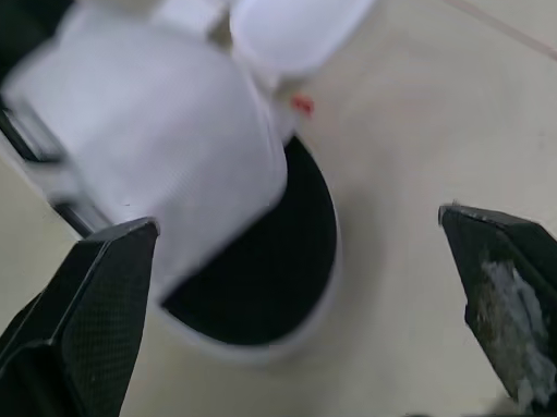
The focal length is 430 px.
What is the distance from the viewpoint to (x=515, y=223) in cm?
7.8

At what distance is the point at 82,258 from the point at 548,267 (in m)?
0.077

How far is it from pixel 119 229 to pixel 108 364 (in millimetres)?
29

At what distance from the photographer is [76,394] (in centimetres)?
6.3

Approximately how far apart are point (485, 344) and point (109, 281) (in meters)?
0.072

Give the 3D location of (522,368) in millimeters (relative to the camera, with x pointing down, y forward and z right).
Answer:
(27, 72, 41)

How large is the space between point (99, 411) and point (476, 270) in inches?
2.89

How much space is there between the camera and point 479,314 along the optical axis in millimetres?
86

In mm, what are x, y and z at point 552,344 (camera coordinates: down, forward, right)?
(20, 65, 41)

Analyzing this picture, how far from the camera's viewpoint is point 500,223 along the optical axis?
0.079 metres

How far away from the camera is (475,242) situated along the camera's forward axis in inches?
3.44

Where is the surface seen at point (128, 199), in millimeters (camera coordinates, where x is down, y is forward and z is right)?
(-3, 135, -48)

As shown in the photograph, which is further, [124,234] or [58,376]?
[124,234]

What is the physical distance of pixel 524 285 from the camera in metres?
0.070

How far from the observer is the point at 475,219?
88 millimetres

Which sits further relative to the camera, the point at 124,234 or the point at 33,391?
the point at 124,234

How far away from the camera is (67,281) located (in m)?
0.070

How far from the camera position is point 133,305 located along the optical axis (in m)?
0.085

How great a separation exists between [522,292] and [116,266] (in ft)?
0.231
